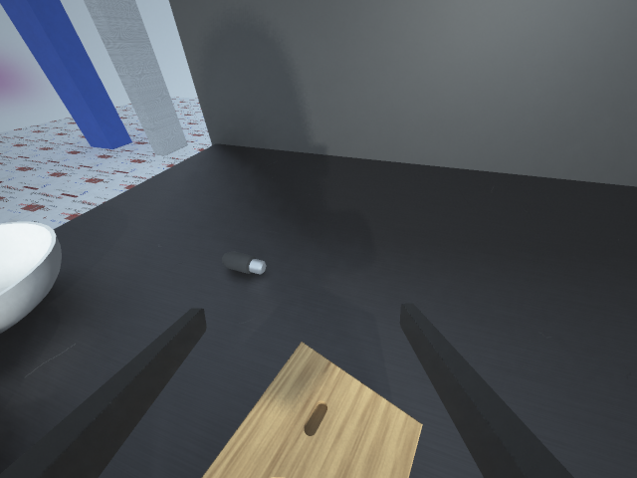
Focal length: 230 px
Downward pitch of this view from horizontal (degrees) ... 40 deg
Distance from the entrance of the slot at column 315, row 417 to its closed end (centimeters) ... 0.5 cm
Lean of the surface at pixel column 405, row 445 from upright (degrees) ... 90 deg
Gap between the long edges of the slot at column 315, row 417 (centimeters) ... 0.6 cm
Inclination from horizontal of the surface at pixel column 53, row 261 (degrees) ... 71 deg
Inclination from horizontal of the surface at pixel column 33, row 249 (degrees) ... 55 deg
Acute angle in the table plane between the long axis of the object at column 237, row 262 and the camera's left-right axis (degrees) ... 18 deg
